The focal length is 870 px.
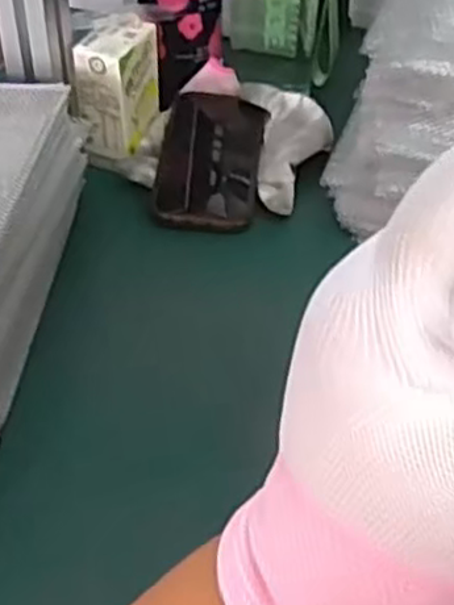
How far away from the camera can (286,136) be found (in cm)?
74.1

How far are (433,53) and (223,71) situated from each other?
10.02 inches

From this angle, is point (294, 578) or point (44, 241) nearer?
point (294, 578)

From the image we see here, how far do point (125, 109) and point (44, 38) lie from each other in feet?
0.282

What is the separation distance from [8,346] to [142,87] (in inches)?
10.84

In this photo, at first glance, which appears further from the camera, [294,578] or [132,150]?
[132,150]

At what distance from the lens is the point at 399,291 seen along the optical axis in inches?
6.54

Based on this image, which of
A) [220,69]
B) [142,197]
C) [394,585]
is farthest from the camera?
[220,69]

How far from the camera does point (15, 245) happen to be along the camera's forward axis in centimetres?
56.0

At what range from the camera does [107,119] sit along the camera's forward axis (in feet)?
2.367

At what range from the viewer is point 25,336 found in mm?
591

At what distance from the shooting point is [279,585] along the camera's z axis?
19.9 cm

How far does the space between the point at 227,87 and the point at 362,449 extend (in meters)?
0.657

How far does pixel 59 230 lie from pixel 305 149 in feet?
0.717

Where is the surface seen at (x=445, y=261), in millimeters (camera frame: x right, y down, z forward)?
(40, -8, 160)

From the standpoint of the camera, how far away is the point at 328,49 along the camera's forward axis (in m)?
0.814

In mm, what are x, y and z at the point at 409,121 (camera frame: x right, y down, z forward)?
(130, -128, 621)

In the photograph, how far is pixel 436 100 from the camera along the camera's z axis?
0.621 meters

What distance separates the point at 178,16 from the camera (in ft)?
2.460

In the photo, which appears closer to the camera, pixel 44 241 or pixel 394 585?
pixel 394 585

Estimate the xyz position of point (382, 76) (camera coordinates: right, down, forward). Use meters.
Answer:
(0.109, -0.158, 0.618)

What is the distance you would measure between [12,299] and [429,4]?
0.347 m

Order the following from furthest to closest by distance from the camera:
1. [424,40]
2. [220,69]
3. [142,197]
1. [220,69]
2. [142,197]
3. [424,40]
